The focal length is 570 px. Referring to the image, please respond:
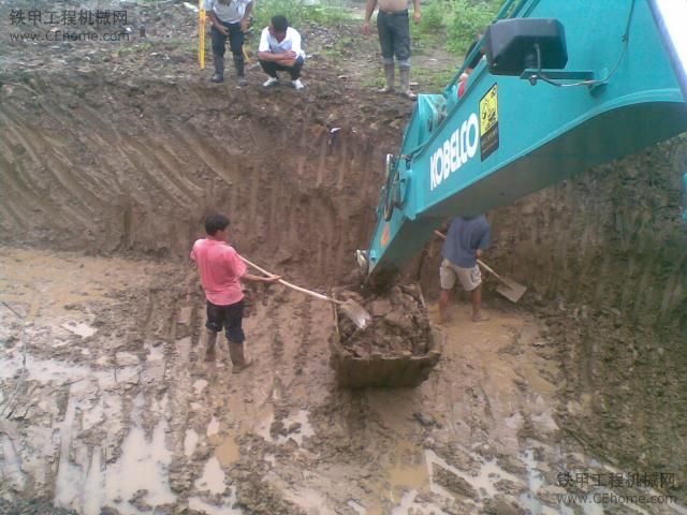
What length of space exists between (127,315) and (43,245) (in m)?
1.81

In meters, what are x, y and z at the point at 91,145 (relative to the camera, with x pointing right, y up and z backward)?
(-2.91, 1.30, -6.54)

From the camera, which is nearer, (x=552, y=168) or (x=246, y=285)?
(x=552, y=168)

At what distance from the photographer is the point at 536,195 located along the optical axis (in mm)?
6168

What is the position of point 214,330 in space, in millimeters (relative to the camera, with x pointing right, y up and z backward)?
(-1104, -628, -4824)

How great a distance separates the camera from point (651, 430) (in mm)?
4605

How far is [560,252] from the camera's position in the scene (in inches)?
239

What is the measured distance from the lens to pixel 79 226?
6.51 m

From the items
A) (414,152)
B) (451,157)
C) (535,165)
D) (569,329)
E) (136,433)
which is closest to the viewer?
(535,165)

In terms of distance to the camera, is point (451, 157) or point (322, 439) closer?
point (451, 157)

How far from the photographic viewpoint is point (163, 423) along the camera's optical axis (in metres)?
4.37

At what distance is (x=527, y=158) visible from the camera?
2002 mm

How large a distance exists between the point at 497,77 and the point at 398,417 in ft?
9.94

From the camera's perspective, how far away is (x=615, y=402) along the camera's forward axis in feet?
15.9

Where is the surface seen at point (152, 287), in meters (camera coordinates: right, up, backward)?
(-1.99, -0.31, -5.89)

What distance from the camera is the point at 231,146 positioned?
6457 millimetres

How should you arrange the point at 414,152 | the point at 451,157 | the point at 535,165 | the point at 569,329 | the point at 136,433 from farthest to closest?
the point at 569,329, the point at 136,433, the point at 414,152, the point at 451,157, the point at 535,165

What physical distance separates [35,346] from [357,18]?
701cm

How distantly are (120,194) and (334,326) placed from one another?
11.4ft

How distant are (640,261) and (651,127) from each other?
4768 mm

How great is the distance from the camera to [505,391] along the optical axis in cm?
489

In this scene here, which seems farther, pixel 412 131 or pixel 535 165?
pixel 412 131

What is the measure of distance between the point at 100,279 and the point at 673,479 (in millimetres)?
5553
